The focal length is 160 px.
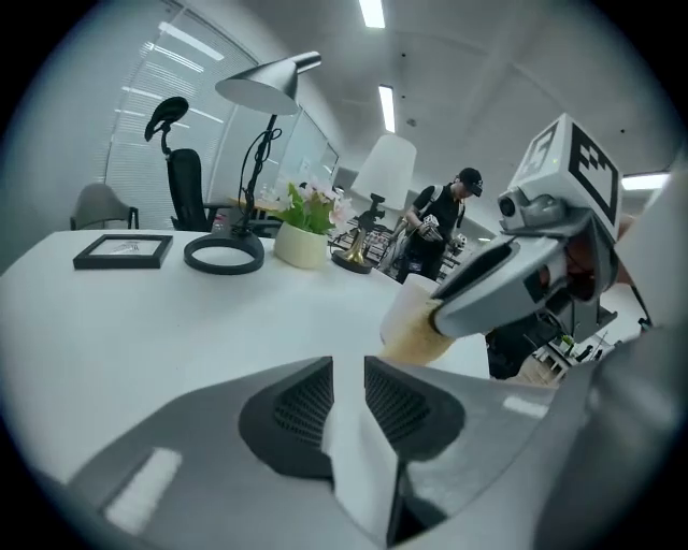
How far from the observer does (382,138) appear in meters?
0.348

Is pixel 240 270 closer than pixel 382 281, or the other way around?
pixel 240 270

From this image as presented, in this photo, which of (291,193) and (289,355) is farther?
(291,193)

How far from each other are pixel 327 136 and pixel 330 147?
32.5cm

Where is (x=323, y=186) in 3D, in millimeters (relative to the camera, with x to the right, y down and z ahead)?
(-46, -187, 309)

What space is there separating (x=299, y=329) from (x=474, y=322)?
0.167m

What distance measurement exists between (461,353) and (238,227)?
532 mm

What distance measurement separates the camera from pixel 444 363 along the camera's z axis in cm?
20.2

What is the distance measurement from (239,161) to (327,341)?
2.370 meters

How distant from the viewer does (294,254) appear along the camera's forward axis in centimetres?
32.8

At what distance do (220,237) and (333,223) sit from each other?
0.797 feet

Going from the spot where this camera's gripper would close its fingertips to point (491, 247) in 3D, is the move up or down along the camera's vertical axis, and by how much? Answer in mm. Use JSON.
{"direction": "up", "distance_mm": 80}

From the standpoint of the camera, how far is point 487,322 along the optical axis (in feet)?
0.271

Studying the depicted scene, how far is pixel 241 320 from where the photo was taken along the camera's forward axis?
6.07 inches

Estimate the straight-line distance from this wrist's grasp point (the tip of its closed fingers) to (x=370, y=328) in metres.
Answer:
0.123

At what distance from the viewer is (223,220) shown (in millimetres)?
1613

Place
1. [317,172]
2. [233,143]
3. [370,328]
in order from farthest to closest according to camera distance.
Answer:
[317,172], [233,143], [370,328]

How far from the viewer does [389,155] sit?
345mm

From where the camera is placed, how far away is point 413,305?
0.181m

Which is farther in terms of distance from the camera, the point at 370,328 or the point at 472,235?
the point at 472,235

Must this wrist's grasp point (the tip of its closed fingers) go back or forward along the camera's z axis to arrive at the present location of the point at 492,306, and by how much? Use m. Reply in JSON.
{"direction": "back", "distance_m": 0.031}

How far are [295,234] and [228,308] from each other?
20.6 cm

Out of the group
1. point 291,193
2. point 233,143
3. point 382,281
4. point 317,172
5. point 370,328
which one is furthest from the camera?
point 317,172

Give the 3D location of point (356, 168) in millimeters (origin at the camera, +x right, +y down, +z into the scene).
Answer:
(287, -2796, 3711)

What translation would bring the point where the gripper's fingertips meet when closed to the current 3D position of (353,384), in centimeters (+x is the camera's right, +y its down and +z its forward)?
(-0.1, 4.6, 2.5)

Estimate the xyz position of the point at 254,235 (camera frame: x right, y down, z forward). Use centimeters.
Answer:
(-22.2, -10.1, 36.1)

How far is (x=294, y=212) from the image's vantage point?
326mm
